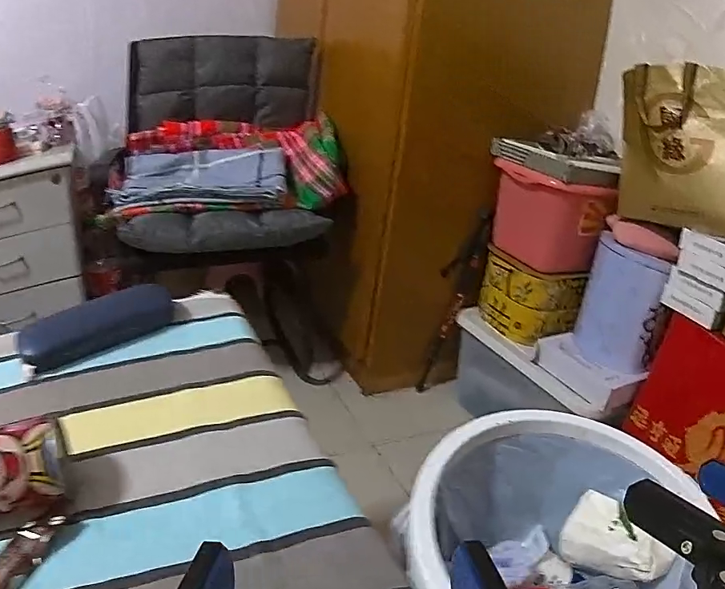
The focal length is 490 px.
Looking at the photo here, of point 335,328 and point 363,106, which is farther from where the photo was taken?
point 335,328

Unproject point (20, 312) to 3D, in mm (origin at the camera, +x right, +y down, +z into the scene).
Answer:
(-808, -8, 974)

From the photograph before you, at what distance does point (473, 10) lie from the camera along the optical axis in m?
0.837

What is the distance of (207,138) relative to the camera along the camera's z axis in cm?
105.9

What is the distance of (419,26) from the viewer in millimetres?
815

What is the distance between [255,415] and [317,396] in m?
0.853

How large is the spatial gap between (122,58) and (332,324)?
102.4 centimetres

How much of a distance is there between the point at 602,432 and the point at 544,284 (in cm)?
66.9

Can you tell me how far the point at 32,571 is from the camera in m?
0.180

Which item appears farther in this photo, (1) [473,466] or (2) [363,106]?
(2) [363,106]

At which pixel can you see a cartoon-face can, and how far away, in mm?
(0, 466), 193 mm

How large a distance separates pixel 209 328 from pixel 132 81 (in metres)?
0.902

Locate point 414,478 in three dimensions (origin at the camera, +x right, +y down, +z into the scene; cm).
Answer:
(10.8, 36.9, 94.5)

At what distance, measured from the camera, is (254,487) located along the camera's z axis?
0.850ft

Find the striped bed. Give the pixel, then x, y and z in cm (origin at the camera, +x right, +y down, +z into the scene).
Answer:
(128, 470), at (-14.1, 9.9, 25.7)

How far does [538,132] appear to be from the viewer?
1.027 metres

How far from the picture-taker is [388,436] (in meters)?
1.052

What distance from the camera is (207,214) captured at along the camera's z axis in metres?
0.899

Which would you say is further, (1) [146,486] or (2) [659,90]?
(2) [659,90]
